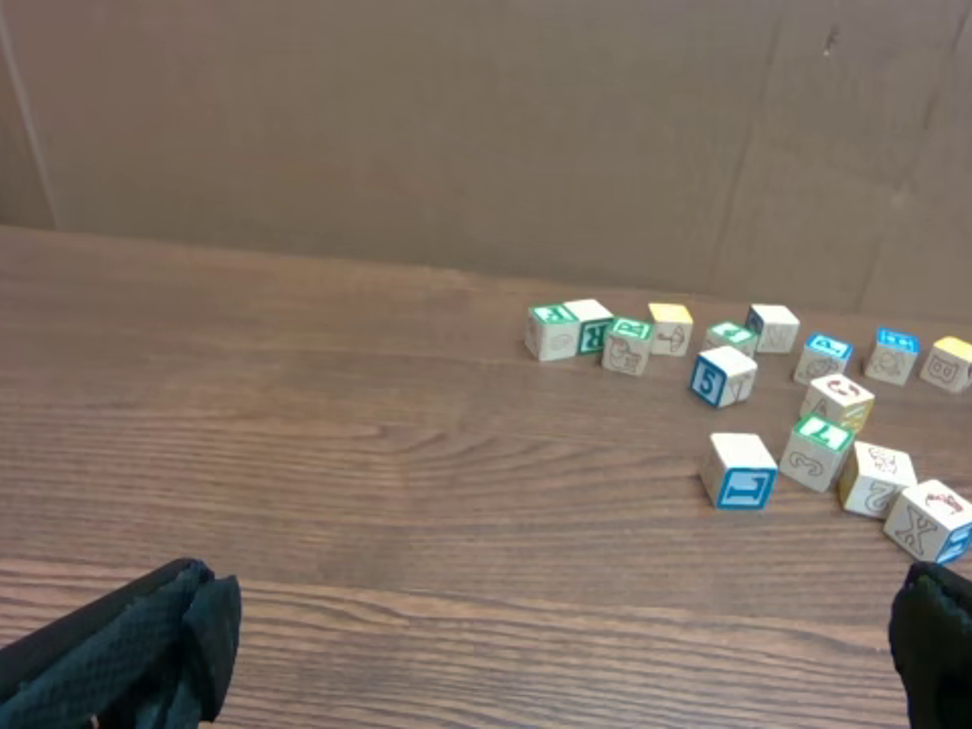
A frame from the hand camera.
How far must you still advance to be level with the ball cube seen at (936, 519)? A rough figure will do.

approx. 8 inches

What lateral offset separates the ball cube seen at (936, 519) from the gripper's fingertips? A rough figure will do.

8 inches right

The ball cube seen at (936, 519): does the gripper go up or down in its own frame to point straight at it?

down

